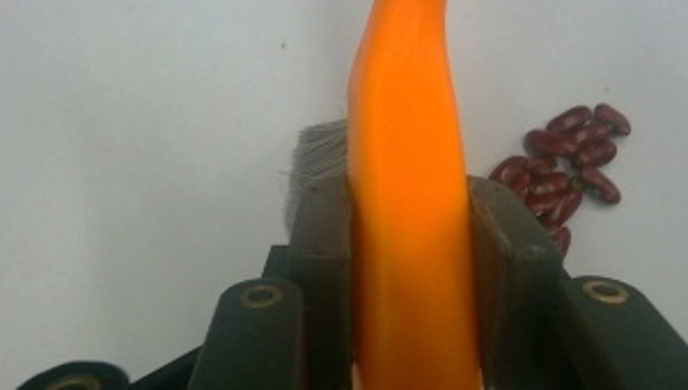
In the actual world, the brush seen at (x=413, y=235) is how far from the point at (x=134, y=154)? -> 4.8 inches
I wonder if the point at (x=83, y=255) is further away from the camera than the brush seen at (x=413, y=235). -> Yes
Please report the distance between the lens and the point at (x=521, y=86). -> 6.7 inches
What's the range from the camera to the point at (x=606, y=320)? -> 2.5 inches
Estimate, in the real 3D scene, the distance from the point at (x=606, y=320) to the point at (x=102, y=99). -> 6.9 inches
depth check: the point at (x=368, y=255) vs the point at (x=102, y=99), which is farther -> The point at (x=102, y=99)
